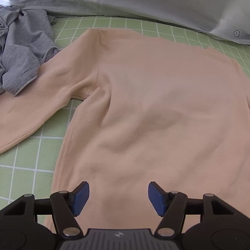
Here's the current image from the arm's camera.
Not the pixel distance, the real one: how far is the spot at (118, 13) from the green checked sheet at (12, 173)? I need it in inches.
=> 16.7 in
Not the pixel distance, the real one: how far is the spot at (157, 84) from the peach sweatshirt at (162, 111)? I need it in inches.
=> 2.3 in
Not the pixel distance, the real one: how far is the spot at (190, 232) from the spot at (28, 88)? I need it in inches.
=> 10.6 in
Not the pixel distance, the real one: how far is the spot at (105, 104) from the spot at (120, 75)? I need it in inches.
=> 2.8 in
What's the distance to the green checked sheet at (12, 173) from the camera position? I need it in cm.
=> 17.6 cm
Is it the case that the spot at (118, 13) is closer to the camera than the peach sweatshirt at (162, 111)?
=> no
